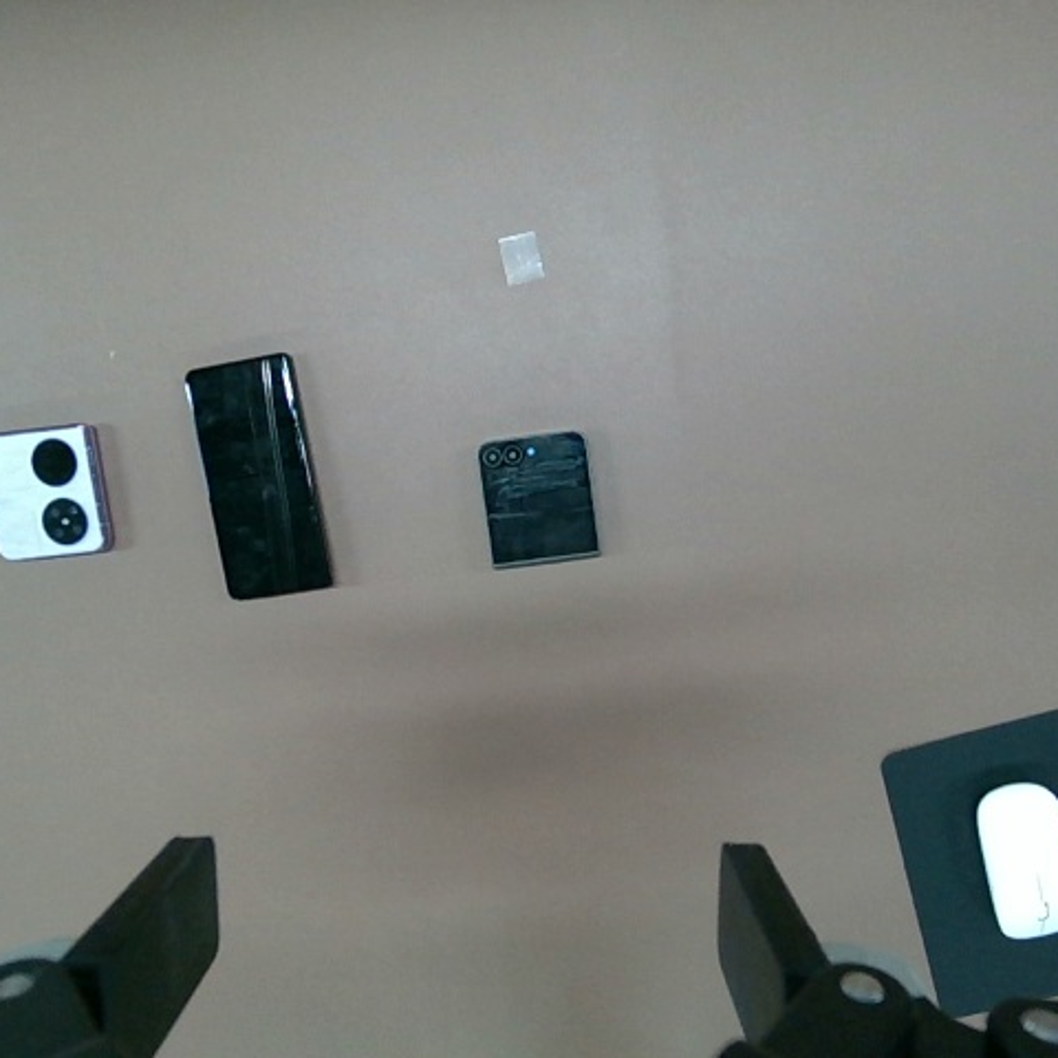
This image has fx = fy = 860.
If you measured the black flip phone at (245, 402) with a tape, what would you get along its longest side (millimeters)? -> 157
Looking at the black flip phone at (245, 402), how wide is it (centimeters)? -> 7.3
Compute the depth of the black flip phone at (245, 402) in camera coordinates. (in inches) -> 22.2
